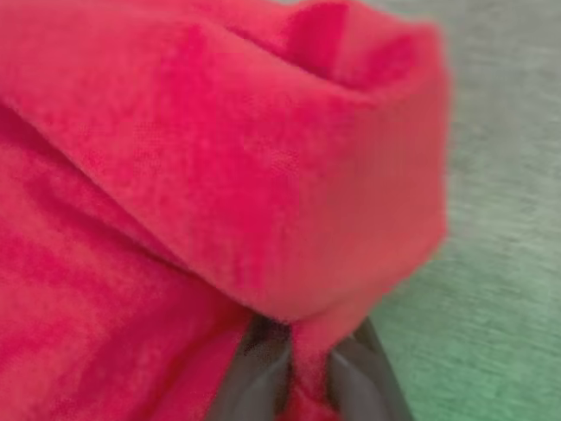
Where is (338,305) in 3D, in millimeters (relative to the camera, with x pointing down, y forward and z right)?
(18, 79, 11)

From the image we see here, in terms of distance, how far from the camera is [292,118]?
78mm

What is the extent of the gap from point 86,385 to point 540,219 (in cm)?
10.4

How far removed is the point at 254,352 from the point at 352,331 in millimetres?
18

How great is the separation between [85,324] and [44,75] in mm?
54

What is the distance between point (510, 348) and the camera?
8.7 cm

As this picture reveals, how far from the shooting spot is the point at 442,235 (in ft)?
0.294

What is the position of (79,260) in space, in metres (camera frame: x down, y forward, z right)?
(0.011, 0.096, -0.045)

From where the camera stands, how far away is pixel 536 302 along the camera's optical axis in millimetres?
87

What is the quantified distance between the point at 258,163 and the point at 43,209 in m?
0.054

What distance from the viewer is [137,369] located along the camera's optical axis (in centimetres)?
9.3

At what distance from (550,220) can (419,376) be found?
0.142 ft

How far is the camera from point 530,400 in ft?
0.284

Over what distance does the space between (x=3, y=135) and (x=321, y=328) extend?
8.5 centimetres

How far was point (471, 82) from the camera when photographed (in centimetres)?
9.0

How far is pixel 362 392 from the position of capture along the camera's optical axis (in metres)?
0.065

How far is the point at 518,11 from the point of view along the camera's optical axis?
90mm

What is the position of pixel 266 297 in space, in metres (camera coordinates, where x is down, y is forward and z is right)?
(0.016, 0.079, -0.002)
